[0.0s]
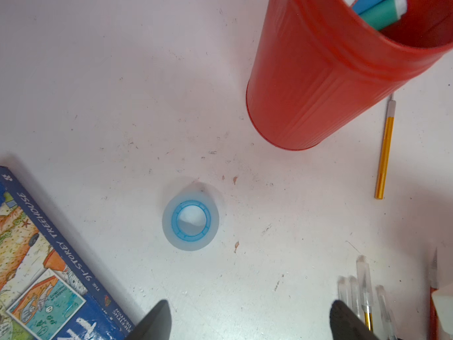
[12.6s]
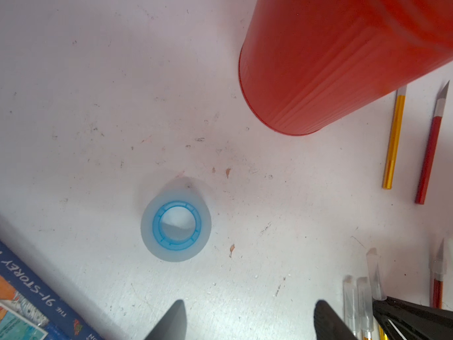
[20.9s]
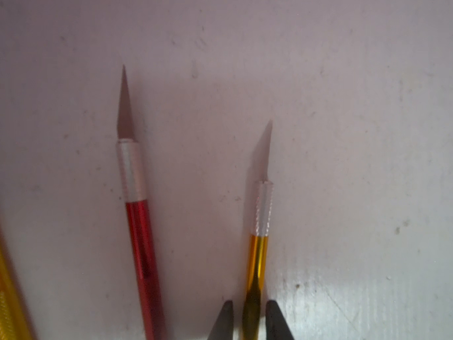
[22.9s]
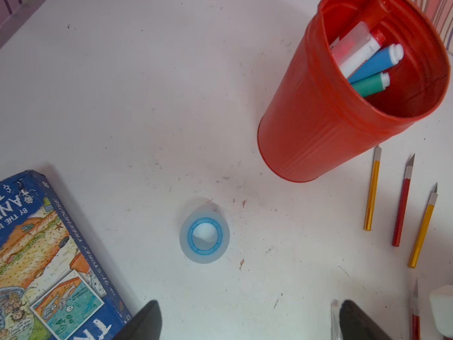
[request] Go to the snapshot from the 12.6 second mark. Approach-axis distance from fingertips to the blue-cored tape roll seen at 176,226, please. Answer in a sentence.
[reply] Along the tool axis, the blue-cored tape roll seen at 176,226 sits beyond the tool tip by 8.4 cm.
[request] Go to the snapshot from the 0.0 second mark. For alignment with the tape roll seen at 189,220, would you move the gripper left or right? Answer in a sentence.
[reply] The tape roll seen at 189,220 is positioned to the gripper's left.
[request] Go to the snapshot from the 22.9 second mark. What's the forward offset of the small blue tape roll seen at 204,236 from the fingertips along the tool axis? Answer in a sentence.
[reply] Along where the gripper points, the separation between its tips and the small blue tape roll seen at 204,236 is 13.0 cm.
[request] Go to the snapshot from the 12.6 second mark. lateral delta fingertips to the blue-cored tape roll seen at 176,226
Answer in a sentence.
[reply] The lateral offset of the blue-cored tape roll seen at 176,226 from the gripper fingertips is 5.9 cm to the left.
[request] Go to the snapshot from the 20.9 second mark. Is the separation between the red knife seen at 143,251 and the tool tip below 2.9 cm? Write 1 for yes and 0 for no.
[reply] 0
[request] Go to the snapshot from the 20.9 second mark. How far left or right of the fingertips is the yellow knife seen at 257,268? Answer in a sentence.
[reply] I need to move sideways to line up with the yellow knife seen at 257,268, and the move is 0.3 cm to the right.
